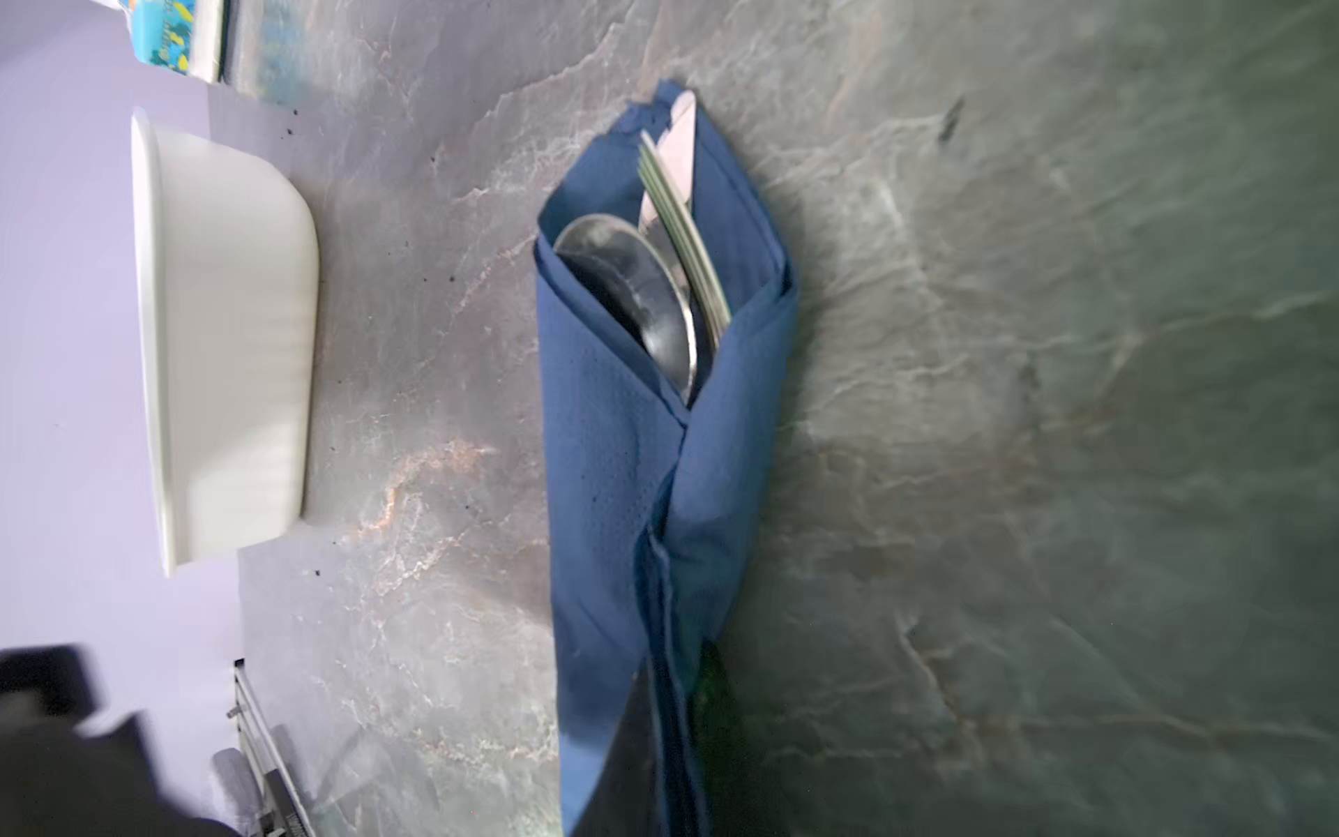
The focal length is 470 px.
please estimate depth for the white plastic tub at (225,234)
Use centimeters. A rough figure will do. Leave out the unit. 23
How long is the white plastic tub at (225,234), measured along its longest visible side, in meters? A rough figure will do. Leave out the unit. 0.22
